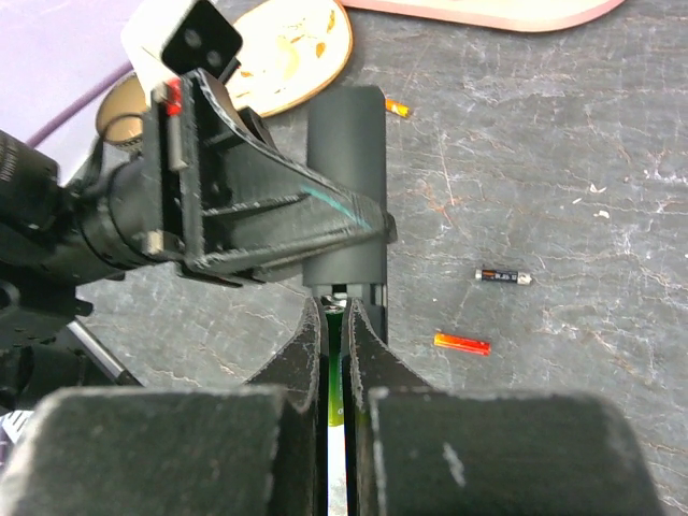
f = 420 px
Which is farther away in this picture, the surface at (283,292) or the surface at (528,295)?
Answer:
The surface at (283,292)
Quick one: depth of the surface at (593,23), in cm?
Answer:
41.6 cm
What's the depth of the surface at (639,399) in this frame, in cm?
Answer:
29.0 cm
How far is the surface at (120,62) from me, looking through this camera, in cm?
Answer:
61.9 cm
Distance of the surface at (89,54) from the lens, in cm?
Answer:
58.5 cm
